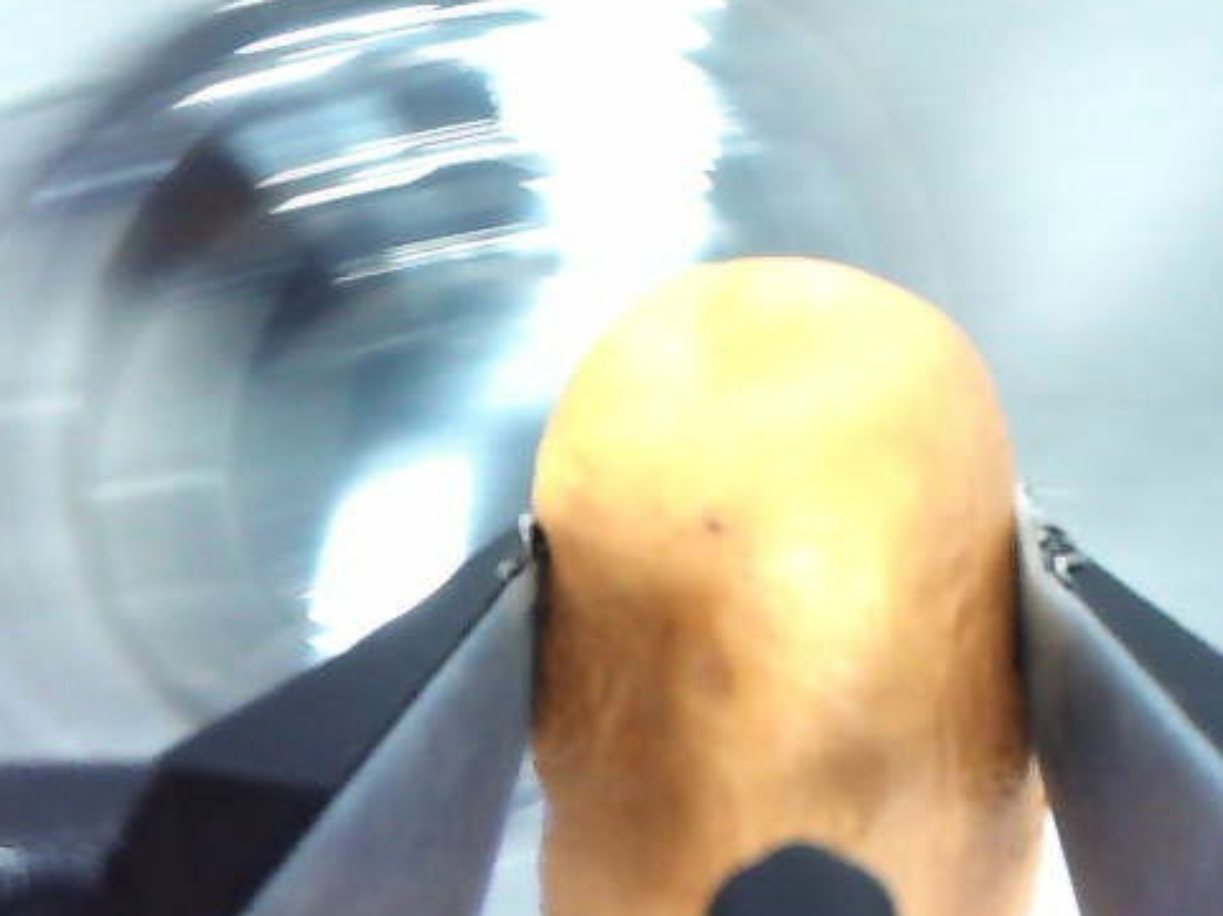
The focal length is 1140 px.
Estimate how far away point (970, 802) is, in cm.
11.1
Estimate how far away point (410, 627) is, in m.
0.101
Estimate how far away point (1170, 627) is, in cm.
10.6
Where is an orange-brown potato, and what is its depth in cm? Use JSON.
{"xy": [776, 474], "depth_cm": 10.5}
